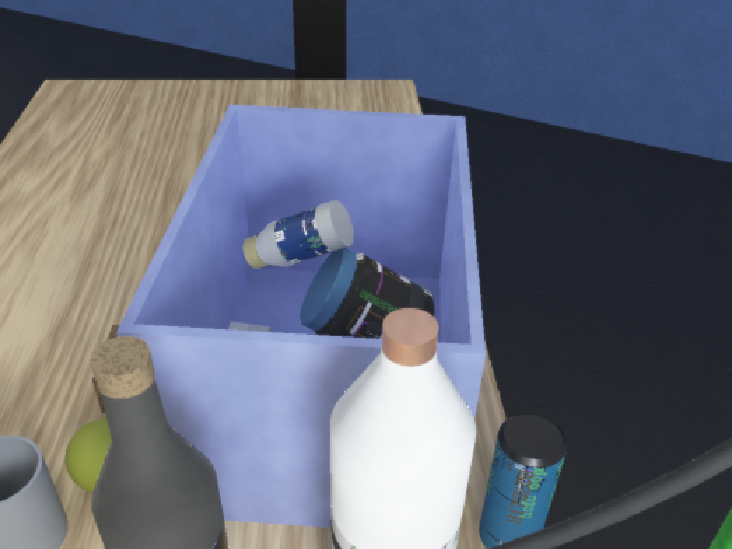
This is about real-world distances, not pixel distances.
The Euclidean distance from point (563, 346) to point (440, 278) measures 109 cm.
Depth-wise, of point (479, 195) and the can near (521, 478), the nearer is the can near (521, 478).
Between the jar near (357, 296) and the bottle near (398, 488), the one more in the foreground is the bottle.
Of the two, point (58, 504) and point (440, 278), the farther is point (440, 278).
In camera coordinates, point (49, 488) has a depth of 60 cm.
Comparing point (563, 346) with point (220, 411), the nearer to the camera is point (220, 411).
